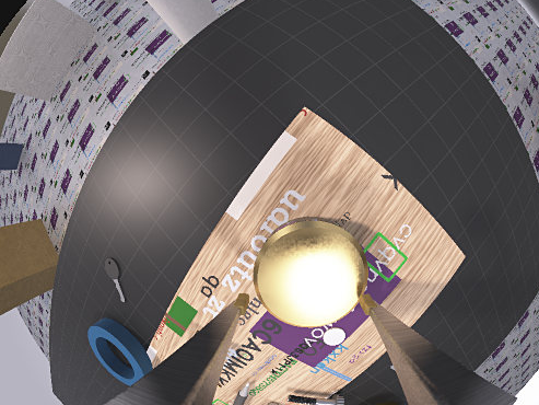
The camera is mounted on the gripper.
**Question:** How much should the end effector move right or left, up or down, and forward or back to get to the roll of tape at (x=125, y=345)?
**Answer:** 21.6 cm to the left, 10.2 cm down, 1.8 cm forward

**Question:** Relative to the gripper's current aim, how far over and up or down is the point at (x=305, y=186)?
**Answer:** 0.1 cm to the right, 7.7 cm up

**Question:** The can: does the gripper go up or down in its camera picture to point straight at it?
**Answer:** up

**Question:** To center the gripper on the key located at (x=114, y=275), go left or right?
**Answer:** left

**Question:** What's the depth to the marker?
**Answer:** approximately 20.5 cm

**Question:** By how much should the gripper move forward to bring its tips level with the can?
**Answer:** approximately 0.5 cm

